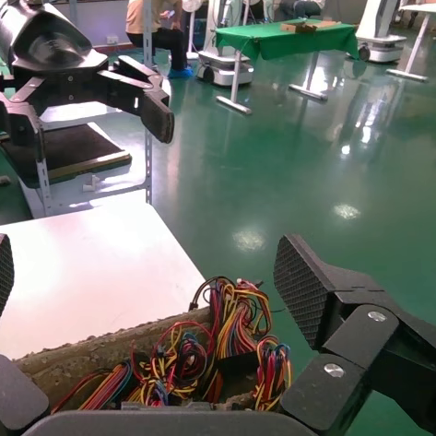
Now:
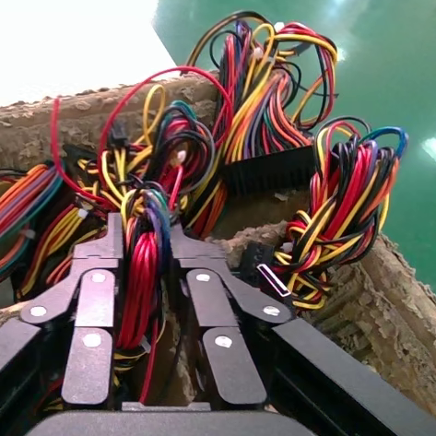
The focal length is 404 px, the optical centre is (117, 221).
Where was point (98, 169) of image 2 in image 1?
[150, 367]
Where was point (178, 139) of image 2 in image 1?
[188, 354]
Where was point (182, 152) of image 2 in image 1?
[192, 357]
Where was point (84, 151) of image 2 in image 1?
[142, 356]
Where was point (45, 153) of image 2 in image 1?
[121, 358]
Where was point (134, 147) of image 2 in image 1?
[168, 355]
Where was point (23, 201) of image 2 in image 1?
[112, 386]
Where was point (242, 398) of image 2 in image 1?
on the gripper
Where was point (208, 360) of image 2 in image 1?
on the gripper
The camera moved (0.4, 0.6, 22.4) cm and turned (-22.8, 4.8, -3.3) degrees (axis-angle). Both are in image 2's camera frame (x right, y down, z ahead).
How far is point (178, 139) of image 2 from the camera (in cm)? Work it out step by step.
Same point in image 1: (188, 354)
Lens distortion: small
Without the rotation = (188, 354) rotated by (22.8, -4.8, 3.3) degrees = (148, 191)
Parallax in y = 191 - 139 = 52 px
Pixels from centre = 191 - 221 = -30 px
Depth = (focal length * move down - pixels from centre * move ahead) / parallax = (404 * 0.6 - (-30) * 22.4) / 52 = (242.4 - (-672)) / 52 = 914.4 / 52 = 17.6 cm
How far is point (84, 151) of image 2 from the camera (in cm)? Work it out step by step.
Same point in image 1: (142, 356)
Lens distortion: small
Without the rotation = (142, 356) rotated by (22.8, -4.8, 3.3) degrees = (104, 191)
Parallax in y = 191 - 151 = 40 px
Pixels from centre = 191 - 221 = -30 px
Depth = (focal length * move down - pixels from centre * move ahead) / parallax = (404 * 0.6 - (-30) * 22.4) / 40 = (242.4 - (-672)) / 40 = 914.4 / 40 = 22.9 cm
